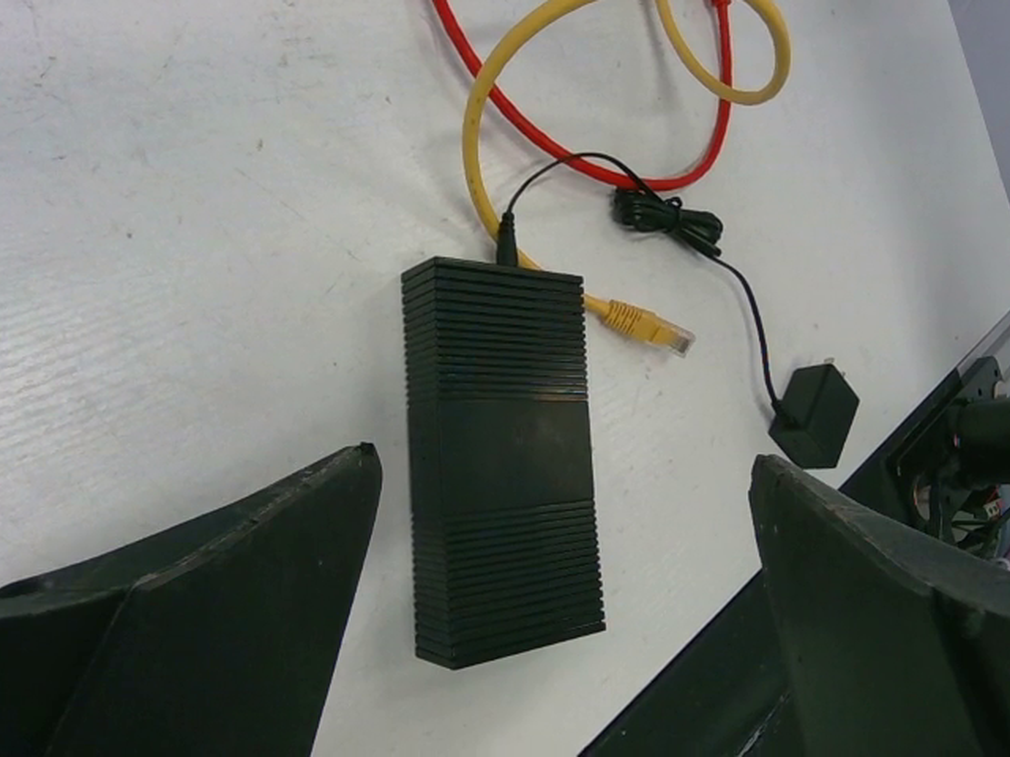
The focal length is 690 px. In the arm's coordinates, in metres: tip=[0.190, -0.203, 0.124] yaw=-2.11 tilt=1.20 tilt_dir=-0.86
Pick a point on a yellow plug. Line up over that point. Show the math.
Yellow plug: at (628, 319)
Going straight down, the gripper lands at: (364, 483)
Error right in the image: about 0.110 m
Error up in the image: about 0.079 m
Image right, in the arm's axes = (cos(yaw), sin(yaw)) = (cos(-2.11), sin(-2.11)) = (-0.513, -0.858)
Image up, in the arm's axes = (-sin(yaw), cos(yaw)) = (0.858, -0.513)
Move = error right * image right + error up * image up = 0.110 * (-0.513, -0.858) + 0.079 * (0.858, -0.513) = (0.011, -0.135) m
New position = tip + move = (0.190, -0.203) + (0.011, -0.135) = (0.201, -0.338) m
Length of the move = sqrt(0.011^2 + (-0.135)^2) = 0.135 m
Lined up before the move (within 0.02 m)? 0.135 >= 0.02, so no
